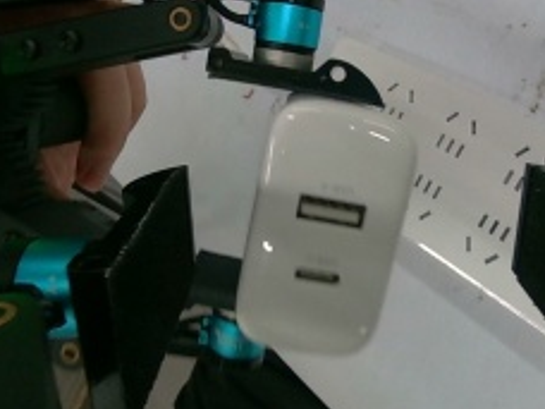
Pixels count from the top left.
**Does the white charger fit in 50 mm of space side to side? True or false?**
True

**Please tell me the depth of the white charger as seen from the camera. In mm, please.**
75

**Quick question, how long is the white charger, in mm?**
37

